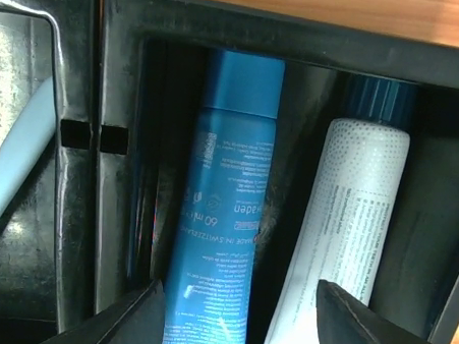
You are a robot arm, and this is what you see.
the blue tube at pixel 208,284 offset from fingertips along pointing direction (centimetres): 1.4
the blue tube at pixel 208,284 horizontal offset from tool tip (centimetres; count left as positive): 0.7
